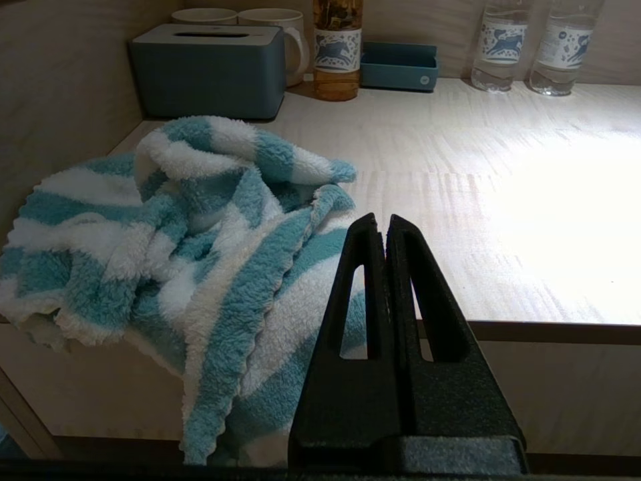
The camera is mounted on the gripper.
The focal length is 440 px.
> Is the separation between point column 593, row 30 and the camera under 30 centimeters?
no
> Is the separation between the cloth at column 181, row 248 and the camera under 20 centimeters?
no
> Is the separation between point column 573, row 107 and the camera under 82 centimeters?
yes
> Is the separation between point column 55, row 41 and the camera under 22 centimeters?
no
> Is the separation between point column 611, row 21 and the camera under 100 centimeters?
yes
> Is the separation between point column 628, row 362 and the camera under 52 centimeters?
yes
